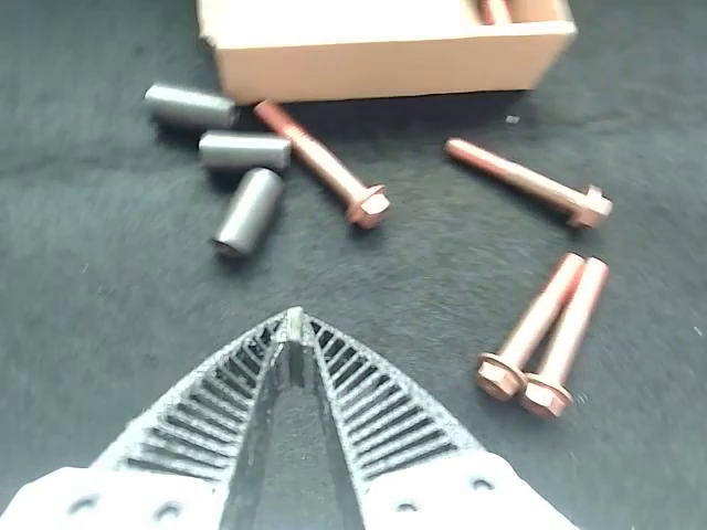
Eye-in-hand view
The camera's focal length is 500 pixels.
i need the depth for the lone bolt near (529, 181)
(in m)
0.22 m

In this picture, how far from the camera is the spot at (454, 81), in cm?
23 cm

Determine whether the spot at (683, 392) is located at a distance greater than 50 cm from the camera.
no

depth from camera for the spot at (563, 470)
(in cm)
20 cm

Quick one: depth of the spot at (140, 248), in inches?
8 in

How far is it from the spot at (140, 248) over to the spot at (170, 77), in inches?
3 in

